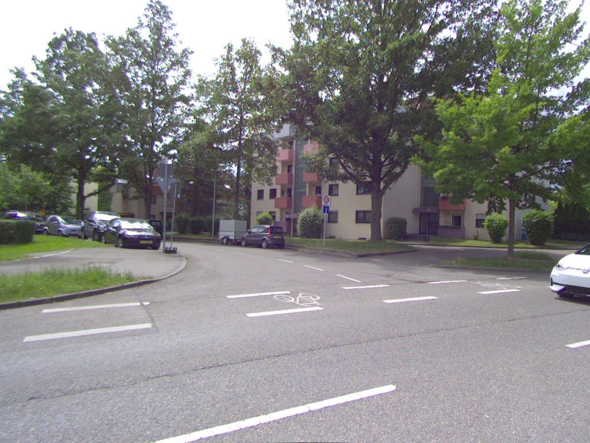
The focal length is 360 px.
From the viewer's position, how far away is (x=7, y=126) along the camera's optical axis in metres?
38.3

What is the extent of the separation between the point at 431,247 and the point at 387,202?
428 inches

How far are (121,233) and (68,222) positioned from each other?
1168cm

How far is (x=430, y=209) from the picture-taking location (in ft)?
118

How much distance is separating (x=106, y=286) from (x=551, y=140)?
14.4m

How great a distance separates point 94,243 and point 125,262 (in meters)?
6.35

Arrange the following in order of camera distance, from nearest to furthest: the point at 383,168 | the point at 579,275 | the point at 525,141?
the point at 579,275, the point at 525,141, the point at 383,168

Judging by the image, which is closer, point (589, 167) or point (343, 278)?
point (343, 278)

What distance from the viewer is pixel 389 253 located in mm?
18747

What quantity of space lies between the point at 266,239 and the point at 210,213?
18303 millimetres

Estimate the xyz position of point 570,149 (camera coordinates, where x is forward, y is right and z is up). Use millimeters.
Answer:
(12557, 9891, 2472)

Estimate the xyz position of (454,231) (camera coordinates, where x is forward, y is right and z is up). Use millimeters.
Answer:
(33284, 14935, -884)

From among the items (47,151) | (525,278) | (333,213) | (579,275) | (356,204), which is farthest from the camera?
(47,151)

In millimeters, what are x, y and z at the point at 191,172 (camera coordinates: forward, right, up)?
(44077, -12233, 5602)

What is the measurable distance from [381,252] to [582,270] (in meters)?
11.6

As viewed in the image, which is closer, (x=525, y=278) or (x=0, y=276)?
(x=0, y=276)

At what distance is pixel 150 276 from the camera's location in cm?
959

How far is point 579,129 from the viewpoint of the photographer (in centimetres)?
1190

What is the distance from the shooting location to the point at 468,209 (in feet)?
109

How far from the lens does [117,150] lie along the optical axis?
123ft

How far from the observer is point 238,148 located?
29.5 m

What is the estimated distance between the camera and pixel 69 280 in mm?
8127
